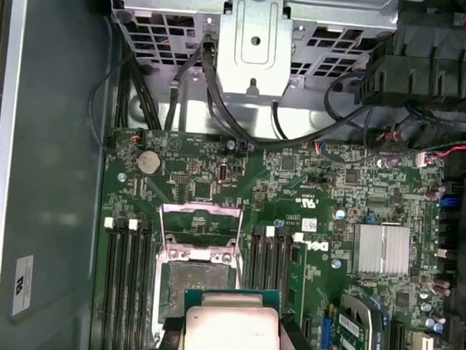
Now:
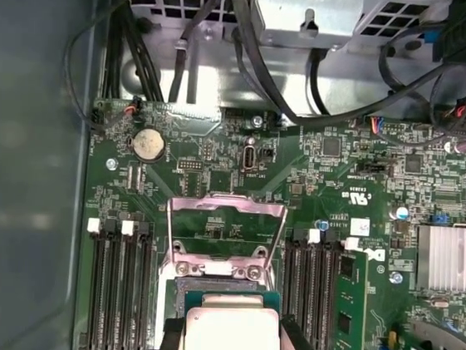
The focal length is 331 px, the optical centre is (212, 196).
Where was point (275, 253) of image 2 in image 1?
[243, 244]
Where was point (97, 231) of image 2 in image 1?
[111, 227]
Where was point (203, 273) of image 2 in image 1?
[189, 259]
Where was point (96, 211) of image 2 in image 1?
[110, 212]
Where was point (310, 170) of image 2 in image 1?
[271, 181]
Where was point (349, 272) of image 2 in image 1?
[295, 258]
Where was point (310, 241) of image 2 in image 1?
[267, 235]
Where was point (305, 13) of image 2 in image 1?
[250, 81]
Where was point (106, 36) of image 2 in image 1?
[117, 78]
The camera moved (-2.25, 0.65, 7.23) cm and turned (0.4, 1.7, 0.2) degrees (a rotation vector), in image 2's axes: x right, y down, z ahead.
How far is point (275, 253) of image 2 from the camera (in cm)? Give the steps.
Same point in image 1: (243, 244)
Lens distortion: small
With the camera's turn undone = (243, 244) rotated by (-0.4, -1.7, -0.2) degrees = (233, 246)
Parallax in x = 233 - 275 = -42 px
Pixels from centre = 233 - 212 = 21 px
Depth = (focal length × move right - pixels from centre × move ahead) / parallax = (331 × (-2.25) - 21 × 7.23) / (-42) = (-744.75 - 151.83) / (-42) = -896.58 / (-42) = 21.3 cm
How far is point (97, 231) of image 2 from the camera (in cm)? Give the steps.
Same point in image 1: (111, 227)
Lens distortion: small
With the camera's turn undone = (111, 227) rotated by (-0.4, -1.7, -0.2) degrees = (100, 230)
Parallax in x = 100 - 97 = 3 px, too small to triangulate
Estimated depth ≈ 19.8 cm
